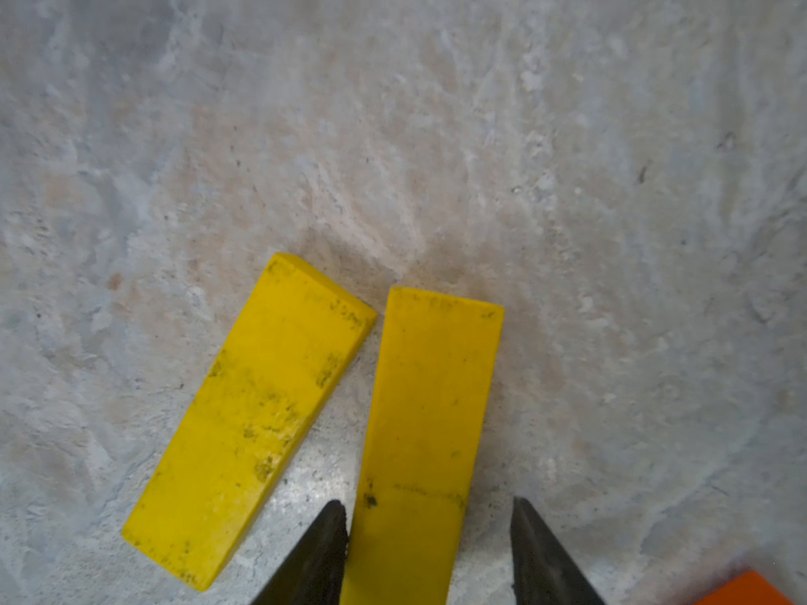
What width must the gripper clear to close on the yellow block @ [301, 328] in millimetres? Format: JSON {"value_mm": 30}
the depth at the orange block @ [748, 585] in millimetres? Format: JSON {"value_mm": 99}
Find the distance between the yellow block @ [301, 328] and the camera. (in millimetres) Format: JSON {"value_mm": 90}
Estimate the actual length of the yellow block @ [301, 328]. (in millimetres) Format: JSON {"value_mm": 93}
